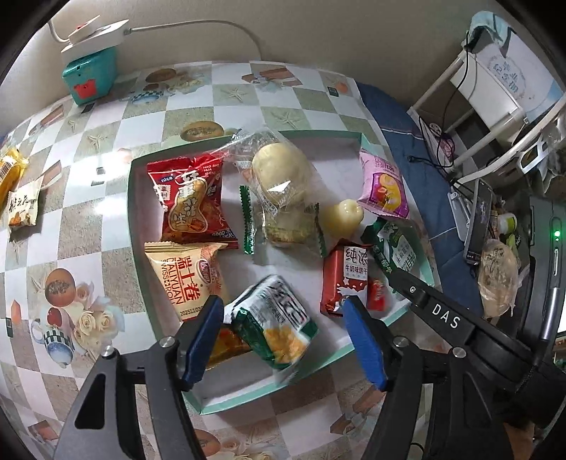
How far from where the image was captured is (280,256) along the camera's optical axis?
0.205 m

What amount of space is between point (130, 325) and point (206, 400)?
93mm

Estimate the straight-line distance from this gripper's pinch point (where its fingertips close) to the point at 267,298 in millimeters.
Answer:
28

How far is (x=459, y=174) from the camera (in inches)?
15.71

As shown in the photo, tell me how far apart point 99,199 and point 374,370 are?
0.267 m

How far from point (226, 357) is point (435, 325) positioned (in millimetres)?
140

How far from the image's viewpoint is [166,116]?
8.57 inches

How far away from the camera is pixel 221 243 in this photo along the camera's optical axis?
167mm

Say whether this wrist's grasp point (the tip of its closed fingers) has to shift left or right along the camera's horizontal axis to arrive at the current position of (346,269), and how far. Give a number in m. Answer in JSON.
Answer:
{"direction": "right", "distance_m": 0.059}

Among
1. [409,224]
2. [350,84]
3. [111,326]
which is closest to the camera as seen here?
[111,326]

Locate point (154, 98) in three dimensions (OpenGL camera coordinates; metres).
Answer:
(-0.186, 0.210, -0.222)

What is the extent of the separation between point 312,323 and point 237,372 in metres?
0.079

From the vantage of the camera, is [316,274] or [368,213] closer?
[316,274]

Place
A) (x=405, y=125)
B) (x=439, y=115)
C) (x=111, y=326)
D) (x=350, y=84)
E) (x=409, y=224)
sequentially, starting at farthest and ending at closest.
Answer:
1. (x=439, y=115)
2. (x=405, y=125)
3. (x=350, y=84)
4. (x=409, y=224)
5. (x=111, y=326)

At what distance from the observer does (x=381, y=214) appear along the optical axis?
19.0 cm

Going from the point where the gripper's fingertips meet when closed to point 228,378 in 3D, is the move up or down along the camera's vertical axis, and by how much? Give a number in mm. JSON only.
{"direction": "down", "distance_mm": 82}

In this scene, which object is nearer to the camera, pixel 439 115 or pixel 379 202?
pixel 379 202

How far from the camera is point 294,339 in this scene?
0.152 m

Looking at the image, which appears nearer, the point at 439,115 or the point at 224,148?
the point at 224,148

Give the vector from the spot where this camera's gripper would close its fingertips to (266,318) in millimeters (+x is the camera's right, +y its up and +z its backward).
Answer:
(-11, -19, -17)

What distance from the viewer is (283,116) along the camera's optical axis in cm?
27.0

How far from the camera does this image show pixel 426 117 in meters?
0.483

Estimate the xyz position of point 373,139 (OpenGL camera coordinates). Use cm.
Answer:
(15.5, 17.6, -31.5)

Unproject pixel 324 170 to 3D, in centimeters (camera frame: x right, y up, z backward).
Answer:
(5.2, 8.9, -25.5)

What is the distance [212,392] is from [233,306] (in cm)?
8.8

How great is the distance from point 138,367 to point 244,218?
16.3 cm

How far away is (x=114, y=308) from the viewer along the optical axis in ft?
0.481
